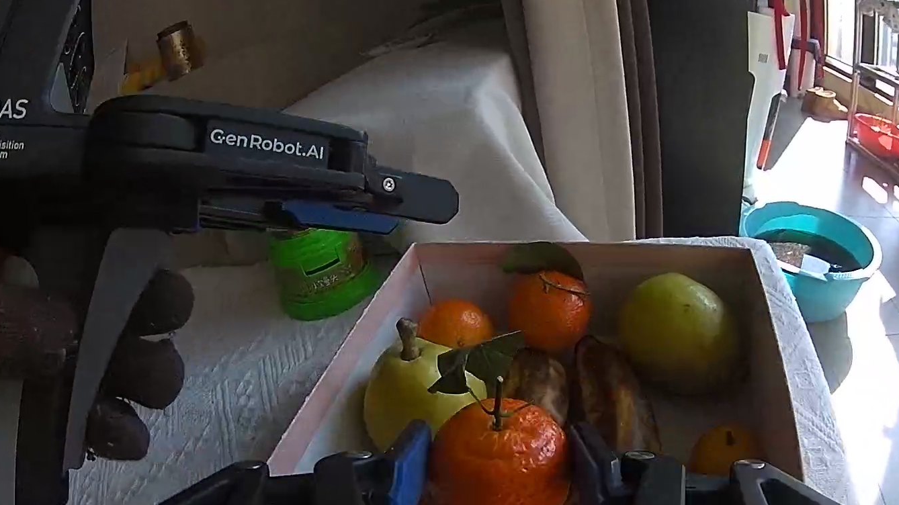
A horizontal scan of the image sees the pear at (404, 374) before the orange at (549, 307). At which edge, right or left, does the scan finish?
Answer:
right
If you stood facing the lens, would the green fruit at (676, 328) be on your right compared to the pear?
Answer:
no
